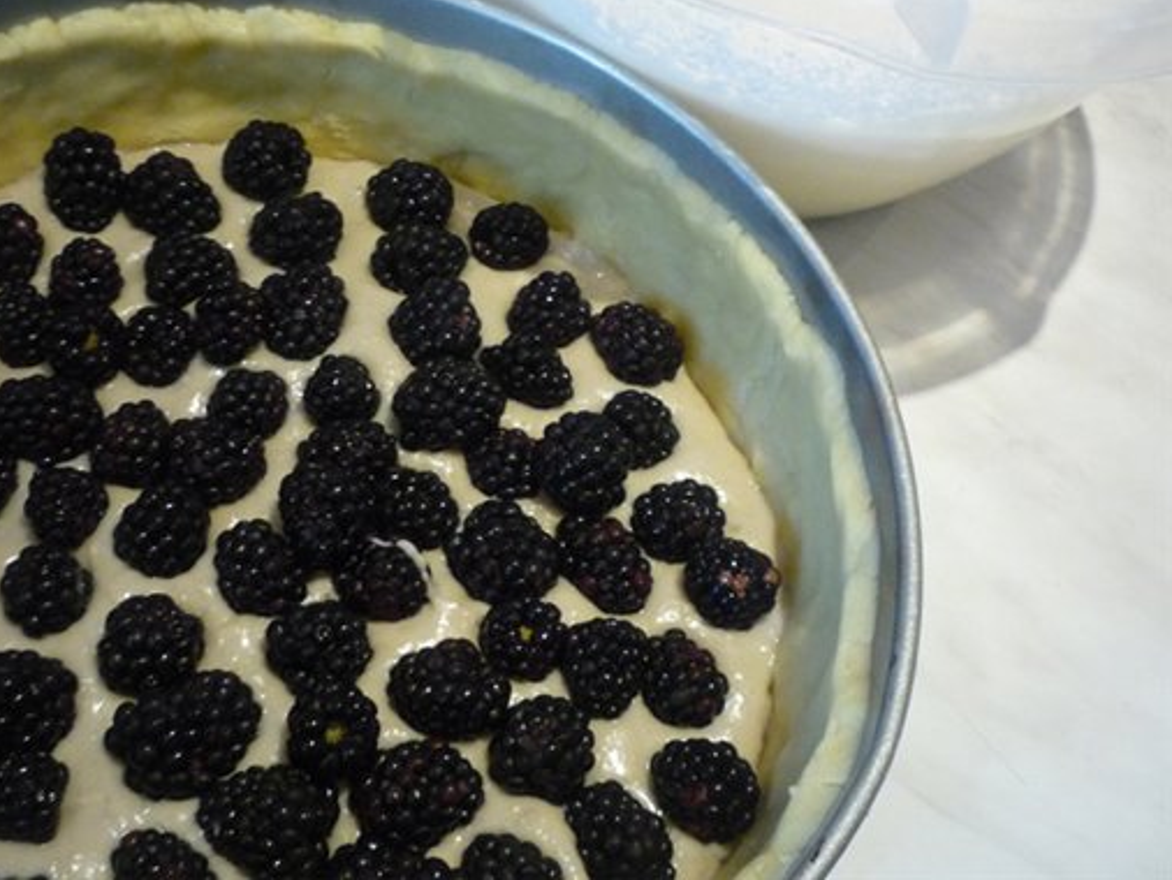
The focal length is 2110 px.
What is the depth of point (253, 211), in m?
0.47
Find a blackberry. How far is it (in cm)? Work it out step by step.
Pixel: (184, 735)
Endpoints: (123, 765), (255, 700)
Size in the image = sqrt((255 - 123)^2 + (765 - 700)^2) = 147 px
Real size: about 2.7 cm
Depth = focal length * real size / size in the image = 2110 * 2.7 / 147 = 38.8 cm
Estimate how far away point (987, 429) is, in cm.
47.0
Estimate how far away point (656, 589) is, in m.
0.42
